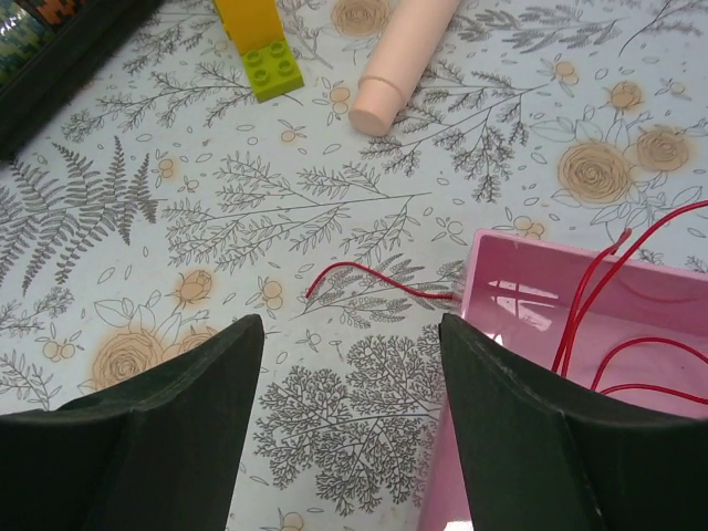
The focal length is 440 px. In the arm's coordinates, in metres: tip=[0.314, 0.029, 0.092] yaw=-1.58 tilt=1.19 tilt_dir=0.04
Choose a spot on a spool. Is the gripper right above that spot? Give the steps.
Spool: at (23, 35)
Spot straight below the gripper: (368, 354)
Error right in the picture ≈ -0.205 m
Error up in the picture ≈ 0.185 m
Picture right, in the arm's axes = (cos(yaw), sin(yaw)) = (cos(-1.58), sin(-1.58)) = (-0.009, -1.000)
Picture up, in the arm's axes = (-sin(yaw), cos(yaw)) = (1.000, -0.009)
Move = error right * picture right + error up * picture up = -0.205 * (-0.009, -1.000) + 0.185 * (1.000, -0.009) = (0.187, 0.203) m
Target = tip + move = (0.314, 0.029) + (0.187, 0.203) = (0.501, 0.232) m
Distance to move = sqrt(0.187^2 + 0.203^2) = 0.276 m
Lined up (within 0.02 m)? 0.276 >= 0.02, so no
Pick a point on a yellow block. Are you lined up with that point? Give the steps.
Yellow block: at (251, 21)
Spot straight below the gripper: (368, 354)
Error right in the picture ≈ -0.067 m
Error up in the picture ≈ 0.192 m
Picture right, in the arm's axes = (cos(yaw), sin(yaw)) = (cos(-1.58), sin(-1.58)) = (-0.009, -1.000)
Picture up, in the arm's axes = (-sin(yaw), cos(yaw)) = (1.000, -0.009)
Move = error right * picture right + error up * picture up = -0.067 * (-0.009, -1.000) + 0.192 * (1.000, -0.009) = (0.193, 0.065) m
Target = tip + move = (0.314, 0.029) + (0.193, 0.065) = (0.507, 0.094) m
Distance to move = sqrt(0.193^2 + 0.065^2) = 0.204 m
Lined up (within 0.02 m)? 0.204 >= 0.02, so no
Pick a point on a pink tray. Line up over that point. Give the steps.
Pink tray: at (522, 281)
Spot straight below the gripper: (368, 354)
Error right in the picture ≈ 0.075 m
Error up in the picture ≈ 0.031 m
Picture right, in the arm's axes = (cos(yaw), sin(yaw)) = (cos(-1.58), sin(-1.58)) = (-0.009, -1.000)
Picture up, in the arm's axes = (-sin(yaw), cos(yaw)) = (1.000, -0.009)
Move = error right * picture right + error up * picture up = 0.075 * (-0.009, -1.000) + 0.031 * (1.000, -0.009) = (0.030, -0.075) m
Target = tip + move = (0.314, 0.029) + (0.030, -0.075) = (0.344, -0.046) m
Distance to move = sqrt(0.030^2 + (-0.075)^2) = 0.081 m
Lined up before moving (within 0.02 m)? 0.081 >= 0.02, so no
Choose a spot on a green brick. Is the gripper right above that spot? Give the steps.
Green brick: at (271, 69)
Spot straight below the gripper: (368, 354)
Error right in the picture ≈ -0.060 m
Error up in the picture ≈ 0.175 m
Picture right, in the arm's axes = (cos(yaw), sin(yaw)) = (cos(-1.58), sin(-1.58)) = (-0.009, -1.000)
Picture up, in the arm's axes = (-sin(yaw), cos(yaw)) = (1.000, -0.009)
Move = error right * picture right + error up * picture up = -0.060 * (-0.009, -1.000) + 0.175 * (1.000, -0.009) = (0.176, 0.058) m
Target = tip + move = (0.314, 0.029) + (0.176, 0.058) = (0.490, 0.087) m
Distance to move = sqrt(0.176^2 + 0.058^2) = 0.185 m
Lined up (within 0.02 m)? 0.185 >= 0.02, so no
